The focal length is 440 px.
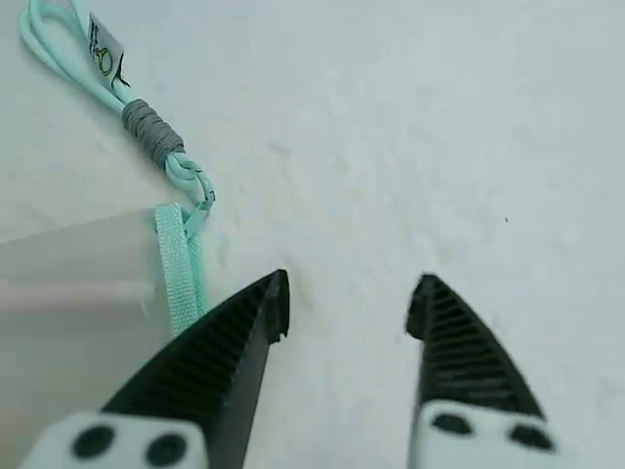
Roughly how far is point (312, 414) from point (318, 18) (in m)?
0.22

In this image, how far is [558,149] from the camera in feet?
0.75

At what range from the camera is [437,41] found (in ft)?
0.83

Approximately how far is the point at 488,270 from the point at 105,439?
0.18 m

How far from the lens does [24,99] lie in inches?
9.88

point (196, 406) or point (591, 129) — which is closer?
point (196, 406)

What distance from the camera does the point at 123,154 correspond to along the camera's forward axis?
23.6cm

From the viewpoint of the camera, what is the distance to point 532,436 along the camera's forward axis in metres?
0.08

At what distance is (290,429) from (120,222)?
0.426 ft

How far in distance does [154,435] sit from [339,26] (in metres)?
0.24

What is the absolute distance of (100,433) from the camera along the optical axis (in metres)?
0.07

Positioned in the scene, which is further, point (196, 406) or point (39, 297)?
point (39, 297)

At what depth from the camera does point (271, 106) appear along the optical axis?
242 mm

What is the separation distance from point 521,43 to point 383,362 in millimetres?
195

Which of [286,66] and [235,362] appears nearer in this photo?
[235,362]

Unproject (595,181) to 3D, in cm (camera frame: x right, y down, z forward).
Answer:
(13.8, -2.7, 22.3)

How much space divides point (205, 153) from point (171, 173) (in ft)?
0.08

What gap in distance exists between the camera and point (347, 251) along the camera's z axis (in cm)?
21.4

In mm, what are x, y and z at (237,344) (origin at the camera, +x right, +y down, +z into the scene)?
(-20, 26, 104)

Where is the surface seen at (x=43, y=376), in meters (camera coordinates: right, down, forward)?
(-0.121, 0.062, 0.191)

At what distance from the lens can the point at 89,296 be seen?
0.658ft
